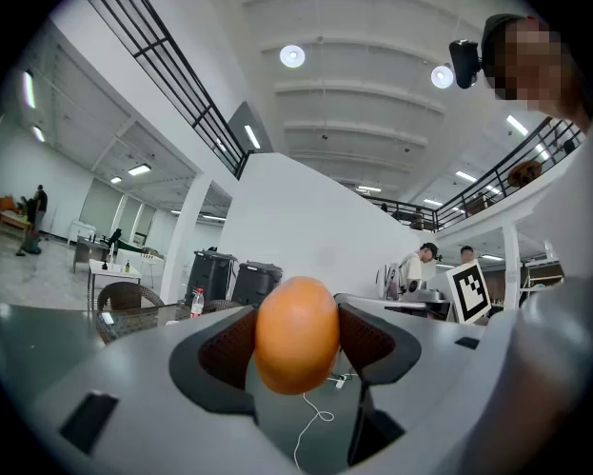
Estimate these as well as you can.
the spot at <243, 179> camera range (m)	3.09
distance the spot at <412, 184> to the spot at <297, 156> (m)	5.66
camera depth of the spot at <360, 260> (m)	2.33
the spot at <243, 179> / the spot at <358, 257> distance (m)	2.95
